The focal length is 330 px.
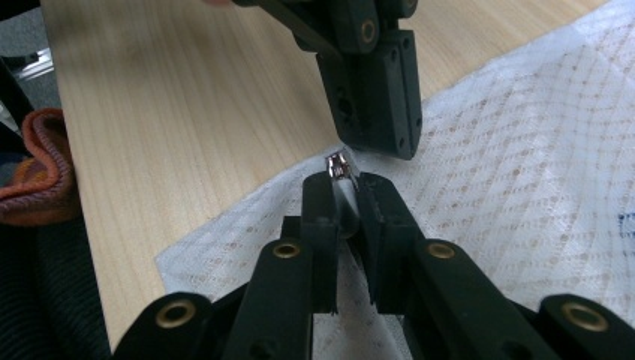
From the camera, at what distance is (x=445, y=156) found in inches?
4.45

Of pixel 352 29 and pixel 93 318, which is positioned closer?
pixel 352 29

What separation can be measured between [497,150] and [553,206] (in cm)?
2.4

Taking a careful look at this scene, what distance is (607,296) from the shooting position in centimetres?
9.3

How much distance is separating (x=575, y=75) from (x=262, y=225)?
126 mm

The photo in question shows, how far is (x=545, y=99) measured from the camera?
0.378ft

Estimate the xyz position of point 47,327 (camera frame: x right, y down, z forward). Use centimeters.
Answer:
(-9.7, 5.3, 11.6)

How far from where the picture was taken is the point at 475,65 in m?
0.128

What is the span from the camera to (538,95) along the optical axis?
0.379 feet

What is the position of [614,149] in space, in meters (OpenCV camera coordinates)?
(0.100, -0.010, 0.108)

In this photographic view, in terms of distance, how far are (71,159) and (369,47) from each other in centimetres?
12.8

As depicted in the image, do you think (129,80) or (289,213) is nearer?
(289,213)

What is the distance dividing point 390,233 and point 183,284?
7.8 cm

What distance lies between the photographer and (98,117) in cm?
13.8

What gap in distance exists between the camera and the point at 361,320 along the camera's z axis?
9.9cm

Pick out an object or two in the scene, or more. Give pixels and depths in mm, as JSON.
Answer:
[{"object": "wooden table", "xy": [186, 113], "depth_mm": 134}]

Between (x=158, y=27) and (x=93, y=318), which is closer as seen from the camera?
(x=93, y=318)

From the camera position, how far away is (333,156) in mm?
105
